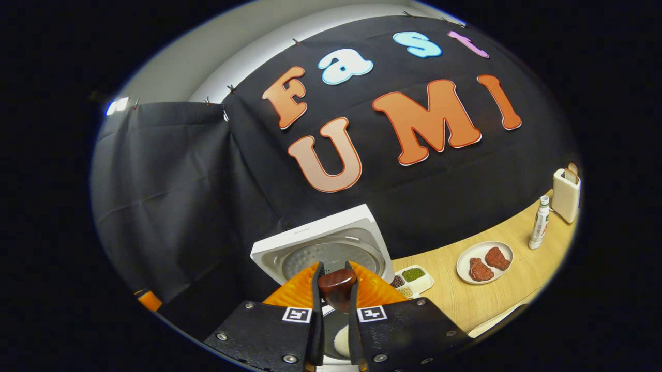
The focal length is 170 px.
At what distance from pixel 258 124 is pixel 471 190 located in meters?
1.066

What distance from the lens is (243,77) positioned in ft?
2.131

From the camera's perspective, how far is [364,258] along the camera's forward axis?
0.249 m

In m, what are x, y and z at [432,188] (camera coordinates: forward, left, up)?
(0.568, -0.385, 0.000)

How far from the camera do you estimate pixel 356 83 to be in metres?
0.533

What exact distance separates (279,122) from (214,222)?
0.592 metres

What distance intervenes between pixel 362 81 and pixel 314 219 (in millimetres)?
787

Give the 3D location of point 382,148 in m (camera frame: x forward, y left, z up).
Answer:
(0.597, -0.185, 0.176)

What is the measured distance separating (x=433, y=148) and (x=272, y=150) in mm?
734

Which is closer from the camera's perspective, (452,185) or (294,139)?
(452,185)

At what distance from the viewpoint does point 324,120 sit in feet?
2.101

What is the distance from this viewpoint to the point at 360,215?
22.9 cm

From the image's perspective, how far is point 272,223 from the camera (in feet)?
2.816

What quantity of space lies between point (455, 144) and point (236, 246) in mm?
1001

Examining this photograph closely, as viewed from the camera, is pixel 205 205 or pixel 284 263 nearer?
pixel 284 263

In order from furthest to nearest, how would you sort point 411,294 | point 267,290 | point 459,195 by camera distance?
1. point 267,290
2. point 459,195
3. point 411,294

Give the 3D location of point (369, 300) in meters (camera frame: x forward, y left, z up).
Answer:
(0.079, -0.022, -0.078)

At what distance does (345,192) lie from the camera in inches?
28.40

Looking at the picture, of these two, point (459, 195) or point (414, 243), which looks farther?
point (414, 243)

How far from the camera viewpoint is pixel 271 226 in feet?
2.760

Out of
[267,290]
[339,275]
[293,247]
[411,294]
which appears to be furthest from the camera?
[267,290]

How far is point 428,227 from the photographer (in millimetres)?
621

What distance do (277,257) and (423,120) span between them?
0.637m
